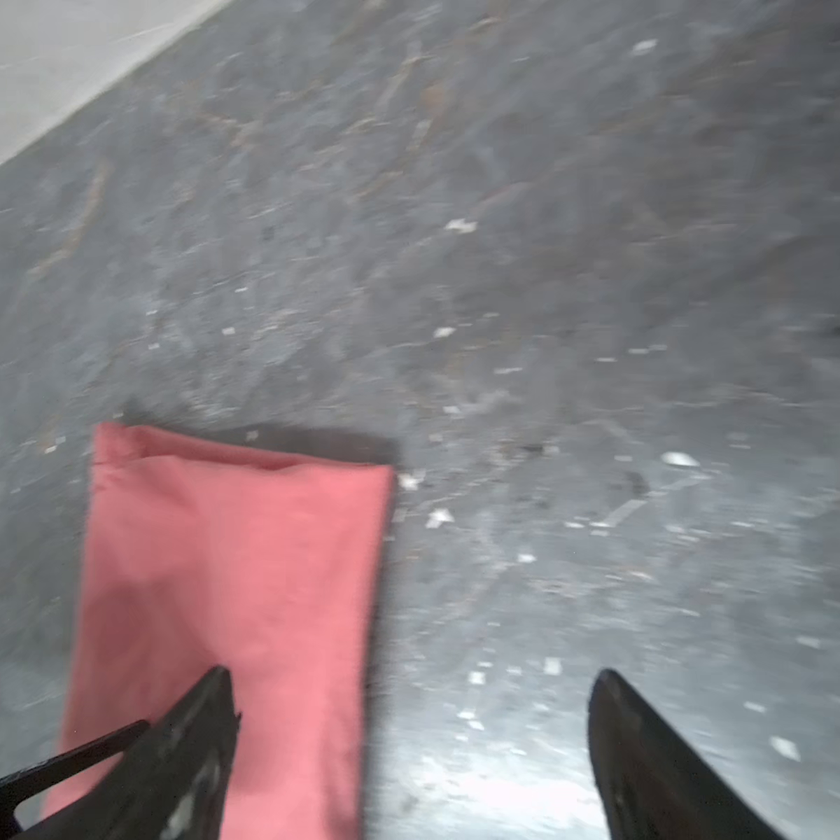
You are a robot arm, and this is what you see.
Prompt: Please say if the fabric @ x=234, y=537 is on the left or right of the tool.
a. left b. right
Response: a

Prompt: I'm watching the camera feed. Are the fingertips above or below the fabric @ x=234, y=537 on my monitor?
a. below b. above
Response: a

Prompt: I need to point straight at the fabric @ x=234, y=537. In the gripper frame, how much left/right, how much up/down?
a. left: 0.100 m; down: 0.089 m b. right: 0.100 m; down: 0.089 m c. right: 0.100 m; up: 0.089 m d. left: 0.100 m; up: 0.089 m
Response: a

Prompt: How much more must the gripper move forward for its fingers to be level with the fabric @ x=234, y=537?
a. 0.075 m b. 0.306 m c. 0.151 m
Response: c

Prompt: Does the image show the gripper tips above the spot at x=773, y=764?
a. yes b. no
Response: a

